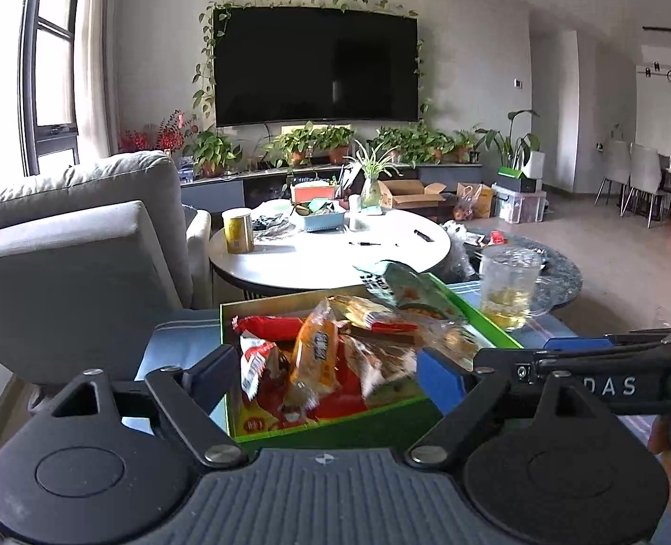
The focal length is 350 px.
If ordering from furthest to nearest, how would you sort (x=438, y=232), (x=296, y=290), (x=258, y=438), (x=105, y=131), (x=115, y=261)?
(x=105, y=131)
(x=438, y=232)
(x=296, y=290)
(x=115, y=261)
(x=258, y=438)

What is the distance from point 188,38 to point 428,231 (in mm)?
2166

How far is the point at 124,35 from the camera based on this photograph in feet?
5.724

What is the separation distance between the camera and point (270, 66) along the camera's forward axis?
7.166 ft

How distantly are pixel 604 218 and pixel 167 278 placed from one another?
406.0 cm

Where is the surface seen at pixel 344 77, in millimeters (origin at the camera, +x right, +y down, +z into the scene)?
(79, -1471, 2375)

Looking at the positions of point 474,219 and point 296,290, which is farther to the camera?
point 474,219

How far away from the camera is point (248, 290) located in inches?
33.15

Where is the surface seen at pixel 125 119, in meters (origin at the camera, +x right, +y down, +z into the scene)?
(-1.483, -1.085, 2.012)

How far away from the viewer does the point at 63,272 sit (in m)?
0.426

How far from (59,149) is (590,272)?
3391mm

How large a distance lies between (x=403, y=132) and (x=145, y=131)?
194.7 cm

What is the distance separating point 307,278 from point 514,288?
0.514 metres

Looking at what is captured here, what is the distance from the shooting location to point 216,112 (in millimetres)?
2217

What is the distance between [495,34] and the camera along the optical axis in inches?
101.06

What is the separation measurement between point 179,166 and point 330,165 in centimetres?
109.0

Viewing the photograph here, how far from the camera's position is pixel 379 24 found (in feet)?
7.382

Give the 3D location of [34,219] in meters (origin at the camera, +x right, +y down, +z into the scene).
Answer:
(-0.501, -0.087, 0.422)

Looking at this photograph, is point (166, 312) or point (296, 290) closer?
point (166, 312)

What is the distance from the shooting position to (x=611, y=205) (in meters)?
3.496

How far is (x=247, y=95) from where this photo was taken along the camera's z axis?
2231 mm

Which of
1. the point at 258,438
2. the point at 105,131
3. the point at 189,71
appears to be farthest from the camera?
the point at 189,71

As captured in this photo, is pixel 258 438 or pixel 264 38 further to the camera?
pixel 264 38
